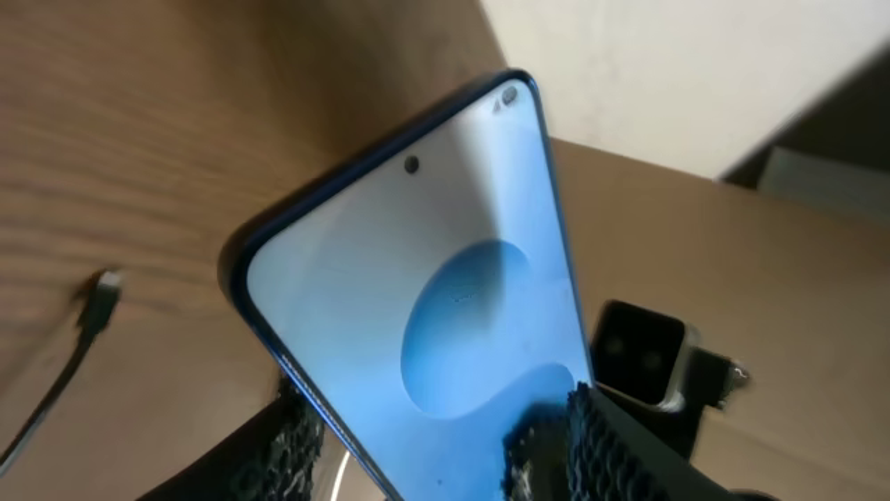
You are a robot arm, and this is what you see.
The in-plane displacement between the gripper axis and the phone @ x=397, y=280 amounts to 9 mm left and 29 mm up.
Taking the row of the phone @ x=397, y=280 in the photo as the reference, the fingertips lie below it.
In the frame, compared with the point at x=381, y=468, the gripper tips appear higher.
